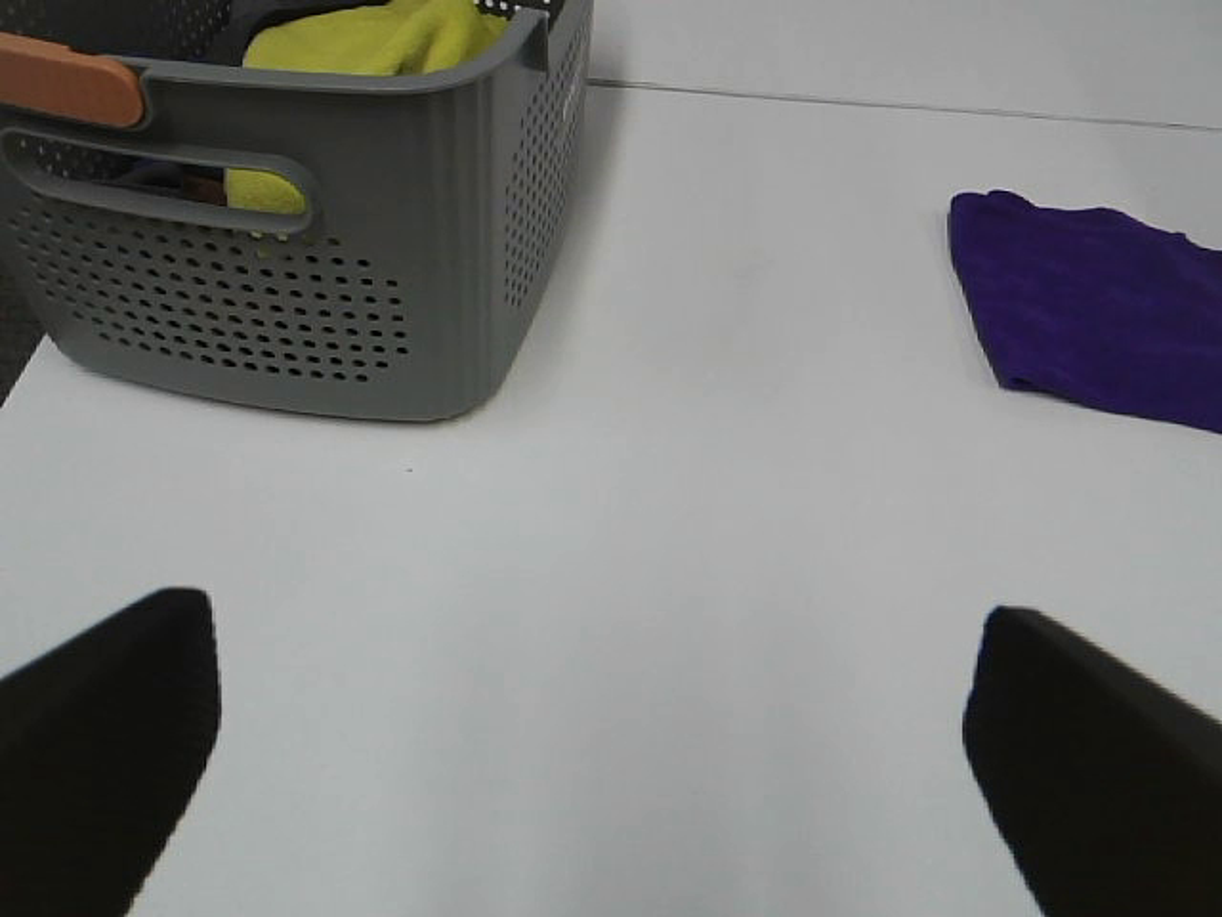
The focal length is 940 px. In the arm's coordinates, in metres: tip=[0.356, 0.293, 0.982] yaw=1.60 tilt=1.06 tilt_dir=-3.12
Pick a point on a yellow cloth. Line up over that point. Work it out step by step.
Yellow cloth: at (382, 37)
Where the gripper would land: below the picture
Offset right in the picture ~ -0.107 m
Offset up in the picture ~ 0.405 m
Picture right, in the arm's axes = (cos(yaw), sin(yaw)) = (cos(1.60), sin(1.60)) = (-0.029, 1.000)
Picture up, in the arm's axes = (-sin(yaw), cos(yaw)) = (-1.000, -0.029)
Move = offset right * picture right + offset up * picture up = -0.107 * (-0.029, 1.000) + 0.405 * (-1.000, -0.029) = (-0.402, -0.119) m
Target = tip + move = (0.356, 0.293) + (-0.402, -0.119) = (-0.046, 0.174) m
Length of the move = sqrt((-0.402)**2 + (-0.119)**2) = 0.419 m
Lined up before moving (within 0.02 m)? 0.419 >= 0.02, so no
